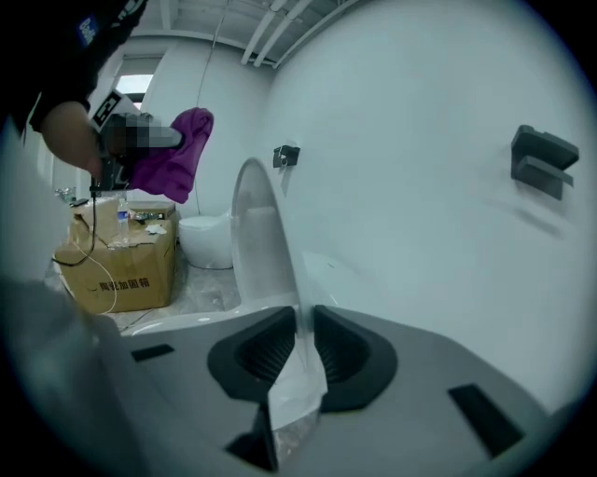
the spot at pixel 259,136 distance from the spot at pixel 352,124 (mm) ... 1293
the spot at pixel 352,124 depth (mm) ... 490
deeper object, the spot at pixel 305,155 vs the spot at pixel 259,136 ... spot at pixel 259,136
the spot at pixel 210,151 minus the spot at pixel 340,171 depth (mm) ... 756
